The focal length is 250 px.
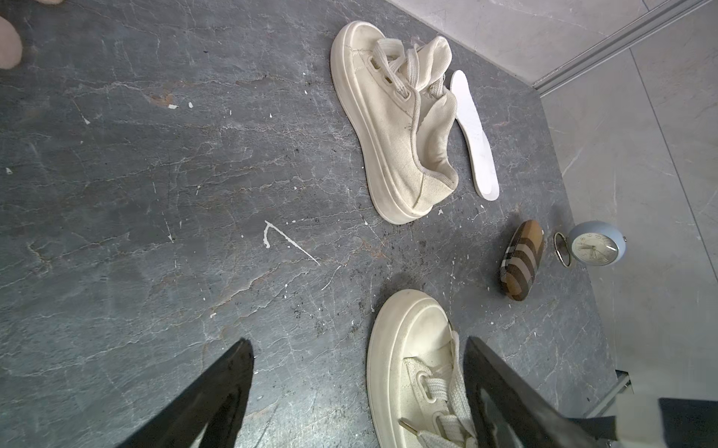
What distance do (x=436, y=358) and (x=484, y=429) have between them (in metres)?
0.185

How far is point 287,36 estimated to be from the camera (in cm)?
30.9

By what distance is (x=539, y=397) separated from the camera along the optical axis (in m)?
0.066

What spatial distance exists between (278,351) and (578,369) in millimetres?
586

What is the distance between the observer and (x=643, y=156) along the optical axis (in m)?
0.587

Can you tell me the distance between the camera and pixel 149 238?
0.197 meters

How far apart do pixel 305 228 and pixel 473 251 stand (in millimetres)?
279

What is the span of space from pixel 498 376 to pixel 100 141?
289 mm

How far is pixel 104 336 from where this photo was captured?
0.173m

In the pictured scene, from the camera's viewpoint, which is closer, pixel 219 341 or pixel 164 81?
pixel 219 341

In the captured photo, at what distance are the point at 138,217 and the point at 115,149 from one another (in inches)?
2.13

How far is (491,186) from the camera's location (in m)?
0.455

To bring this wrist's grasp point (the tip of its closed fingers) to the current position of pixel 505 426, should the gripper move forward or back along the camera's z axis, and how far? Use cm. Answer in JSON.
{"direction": "back", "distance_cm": 2.6}

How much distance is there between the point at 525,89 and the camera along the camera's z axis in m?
0.672

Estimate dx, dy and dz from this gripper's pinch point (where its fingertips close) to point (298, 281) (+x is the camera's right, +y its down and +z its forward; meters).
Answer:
(-0.059, 0.013, 0.154)

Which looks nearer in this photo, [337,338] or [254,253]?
[254,253]

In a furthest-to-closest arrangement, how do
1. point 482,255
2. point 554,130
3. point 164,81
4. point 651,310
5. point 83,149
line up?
1. point 554,130
2. point 651,310
3. point 482,255
4. point 164,81
5. point 83,149

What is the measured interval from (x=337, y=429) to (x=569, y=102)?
91.3 centimetres

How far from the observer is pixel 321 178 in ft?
0.950

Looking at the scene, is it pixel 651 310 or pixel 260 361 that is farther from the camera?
pixel 651 310

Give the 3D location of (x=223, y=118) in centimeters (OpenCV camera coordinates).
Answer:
(-13.3, -8.8, 24.7)

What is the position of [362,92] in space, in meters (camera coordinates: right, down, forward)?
(0.005, -0.134, 0.295)

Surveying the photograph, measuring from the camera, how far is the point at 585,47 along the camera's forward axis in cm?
63.7

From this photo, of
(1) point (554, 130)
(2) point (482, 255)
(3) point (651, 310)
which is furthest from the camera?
(1) point (554, 130)

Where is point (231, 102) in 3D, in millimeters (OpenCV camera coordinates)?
(-129, -107, 255)

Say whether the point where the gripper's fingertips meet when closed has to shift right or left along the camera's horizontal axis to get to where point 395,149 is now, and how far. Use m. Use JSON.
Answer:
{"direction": "right", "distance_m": 0.040}

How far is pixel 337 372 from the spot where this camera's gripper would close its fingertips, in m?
0.183
